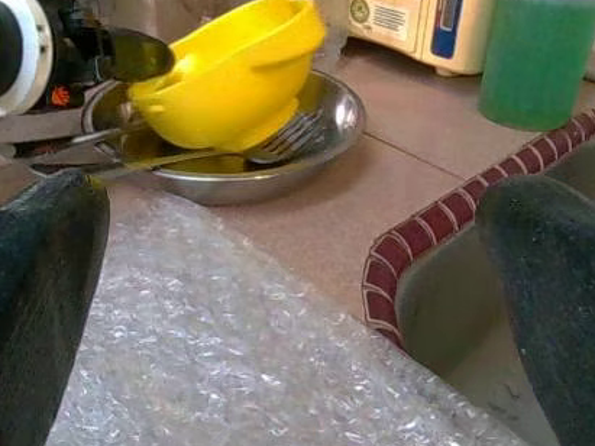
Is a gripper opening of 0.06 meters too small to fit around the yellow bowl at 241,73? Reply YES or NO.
YES
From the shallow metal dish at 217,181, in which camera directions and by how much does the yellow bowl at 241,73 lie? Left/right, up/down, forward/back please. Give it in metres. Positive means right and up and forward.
[+0.011, +0.053, +0.001]
